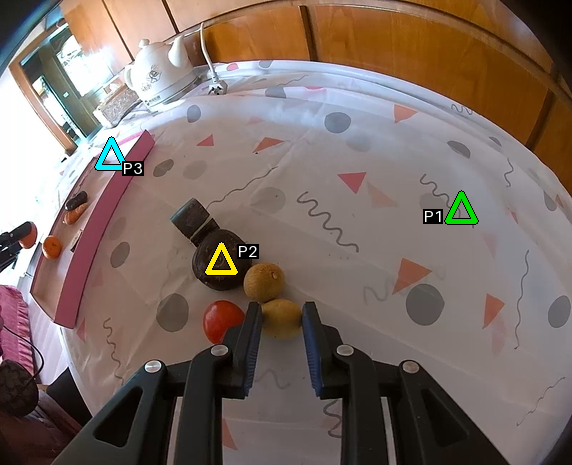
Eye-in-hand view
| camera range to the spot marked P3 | 0.294 metres |
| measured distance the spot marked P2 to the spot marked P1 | 0.211 metres |
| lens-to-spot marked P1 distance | 0.149 metres |
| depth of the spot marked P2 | 0.145 metres |
